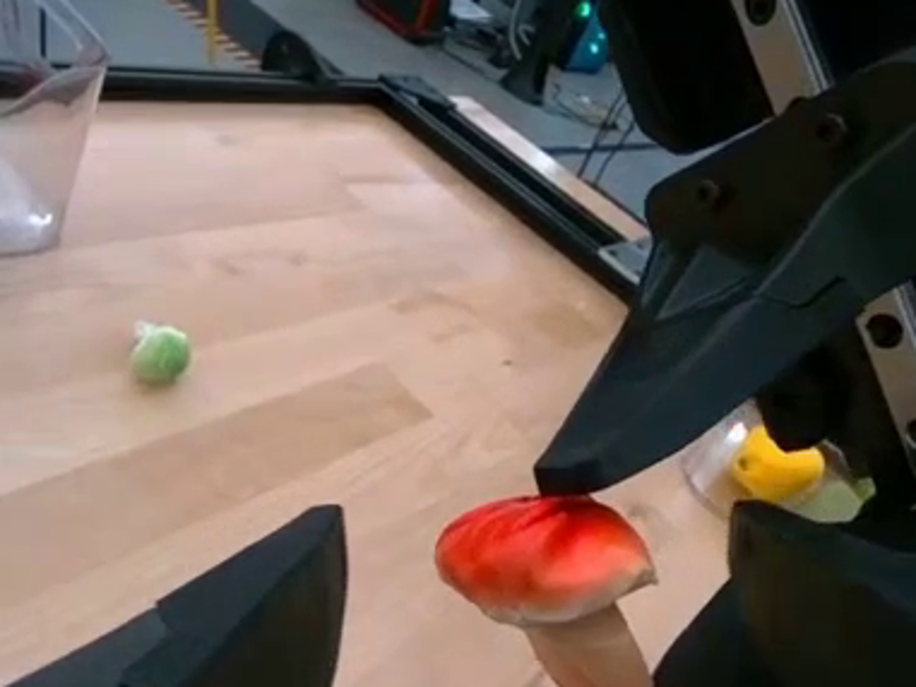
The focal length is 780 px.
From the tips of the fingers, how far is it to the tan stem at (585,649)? 0.8 inches.
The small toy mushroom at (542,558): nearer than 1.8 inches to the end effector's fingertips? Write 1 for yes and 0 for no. 1
